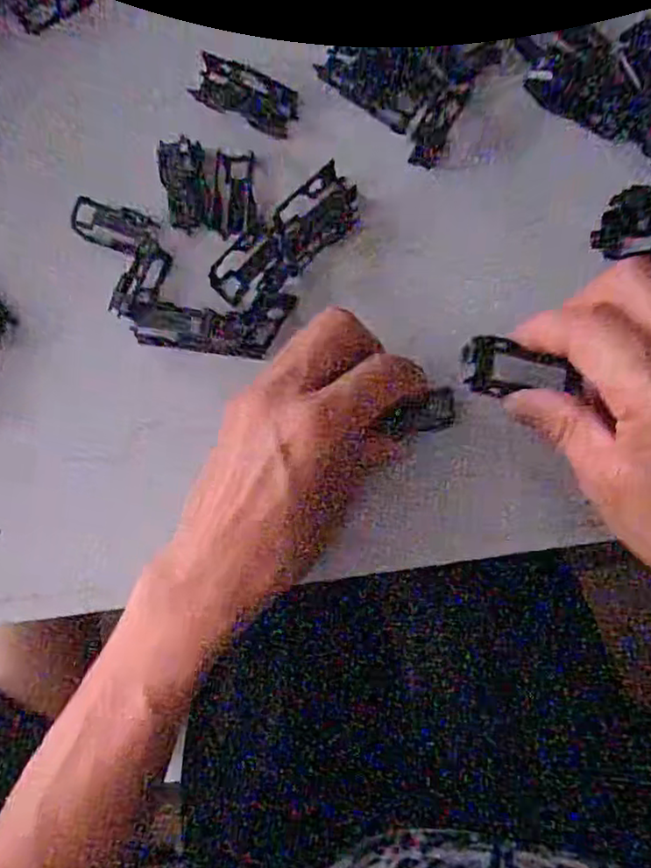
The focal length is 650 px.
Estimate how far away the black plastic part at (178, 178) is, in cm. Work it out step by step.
Edges: (182, 134), (182, 230)
Actual span ≈ 4.6 cm
Apparent span = 230 - 134 = 96 px
Distance from the camera = focal length * actual span / apparent span = 650 * 4.6 / 96 = 31.1 cm
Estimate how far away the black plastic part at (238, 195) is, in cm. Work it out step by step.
Edges: (236, 154), (239, 235)
Actual span ≈ 3.9 cm
Apparent span = sqrt((239 - 236)^2 + (235 - 154)^2) = 81 px
Distance from the camera = focal length * actual span / apparent span = 650 * 3.9 / 81 = 31.3 cm
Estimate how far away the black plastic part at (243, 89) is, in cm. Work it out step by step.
Edges: (199, 73), (298, 119)
Actual span ≈ 5.2 cm
Apparent span = sqrt((298 - 199)^2 + (119 - 73)^2) = 109 px
Distance from the camera = focal length * actual span / apparent span = 650 * 5.2 / 109 = 31.0 cm
